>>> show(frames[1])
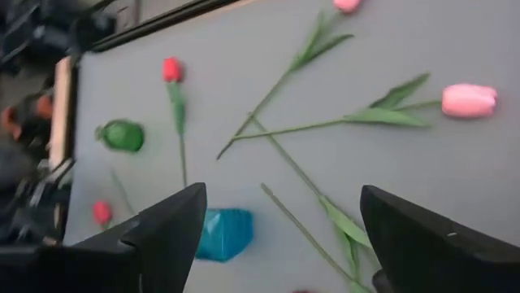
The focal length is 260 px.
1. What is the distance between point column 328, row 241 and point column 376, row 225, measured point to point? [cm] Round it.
Looks like 28 centimetres.
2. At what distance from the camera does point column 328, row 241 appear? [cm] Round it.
Somewhere near 35 centimetres.
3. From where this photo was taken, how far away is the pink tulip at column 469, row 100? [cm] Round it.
I'd say 28 centimetres.
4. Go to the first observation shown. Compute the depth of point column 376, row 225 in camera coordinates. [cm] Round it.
Approximately 9 centimetres.
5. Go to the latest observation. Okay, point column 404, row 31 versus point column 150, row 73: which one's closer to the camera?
Going with point column 404, row 31.
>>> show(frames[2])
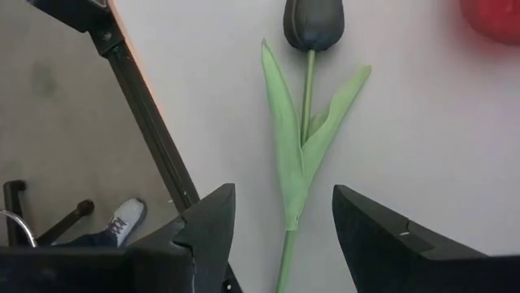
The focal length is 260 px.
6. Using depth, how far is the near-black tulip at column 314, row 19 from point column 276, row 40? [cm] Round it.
About 4 centimetres apart.
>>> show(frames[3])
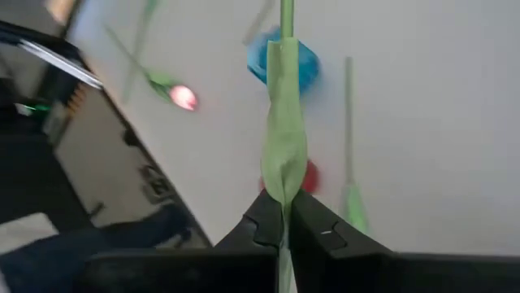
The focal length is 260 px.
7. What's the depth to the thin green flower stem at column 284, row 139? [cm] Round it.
I'd estimate 9 centimetres.
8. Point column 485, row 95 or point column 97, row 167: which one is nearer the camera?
Point column 485, row 95 is nearer the lens.
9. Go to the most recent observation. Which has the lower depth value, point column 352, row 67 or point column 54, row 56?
That would be point column 352, row 67.
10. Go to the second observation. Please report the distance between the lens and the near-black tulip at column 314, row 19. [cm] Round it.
Approximately 14 centimetres.
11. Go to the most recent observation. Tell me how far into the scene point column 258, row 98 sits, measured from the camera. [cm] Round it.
Estimated at 44 centimetres.
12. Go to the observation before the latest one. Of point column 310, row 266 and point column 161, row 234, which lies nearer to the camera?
Point column 161, row 234 sits closer.
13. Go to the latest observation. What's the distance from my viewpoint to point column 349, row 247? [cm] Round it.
It's 6 centimetres away.
